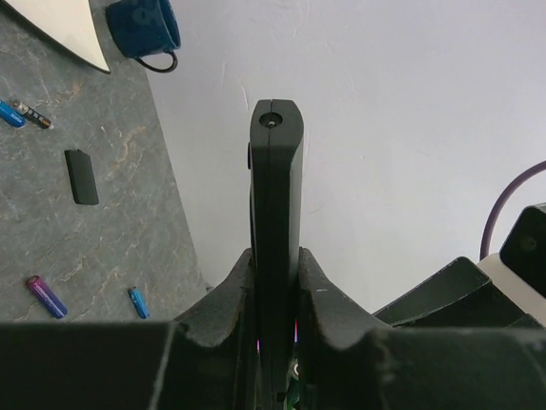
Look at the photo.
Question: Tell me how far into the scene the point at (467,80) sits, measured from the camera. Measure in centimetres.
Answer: about 72.2 cm

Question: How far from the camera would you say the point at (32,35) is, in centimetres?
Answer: about 38.2 cm

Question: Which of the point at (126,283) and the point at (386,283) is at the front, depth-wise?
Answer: the point at (126,283)

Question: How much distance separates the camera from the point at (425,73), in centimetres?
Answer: about 72.5 cm

